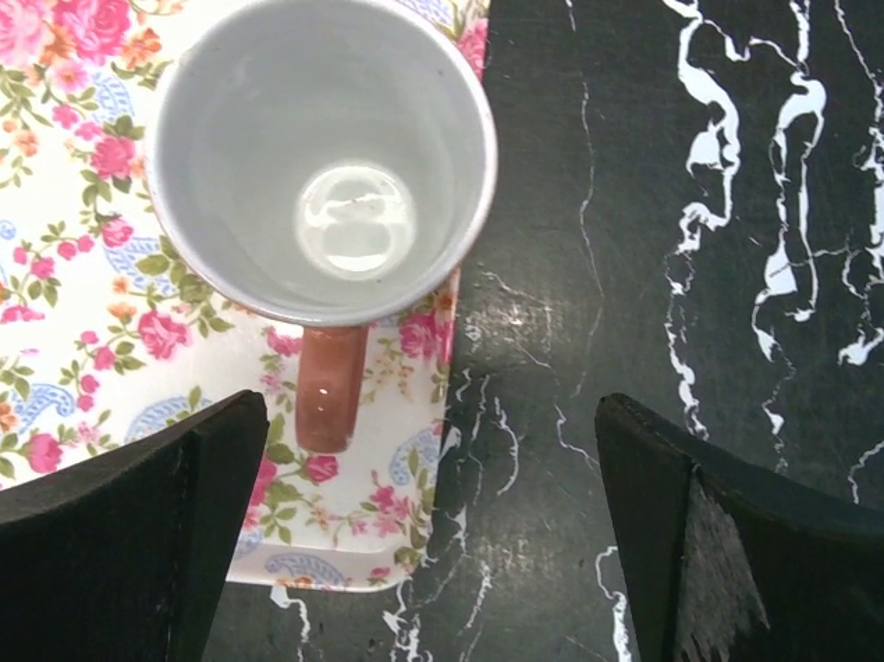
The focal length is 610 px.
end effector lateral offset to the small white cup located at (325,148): Left: 0.04 meters
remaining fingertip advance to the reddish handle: 0.02 meters
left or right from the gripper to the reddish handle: Left
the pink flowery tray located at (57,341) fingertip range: 0.18 meters
